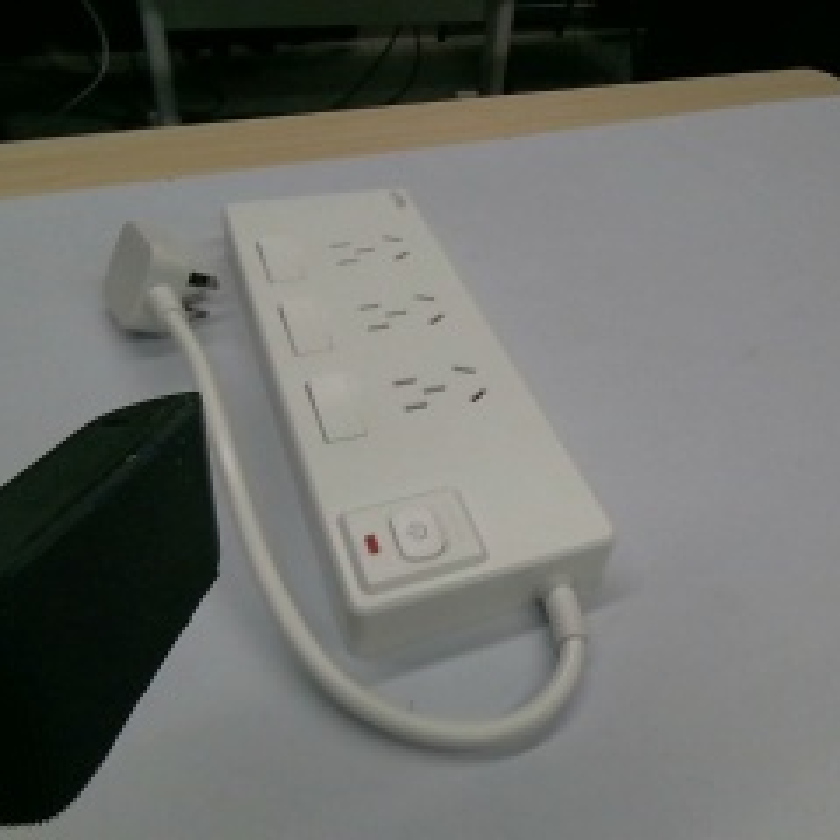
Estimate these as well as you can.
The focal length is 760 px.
the plug at (152, 264) distance from the power strip at (460, 523) (mm) = 158
the power strip - width (mm) = 84
closest to lens, the plug or the power strip = power strip
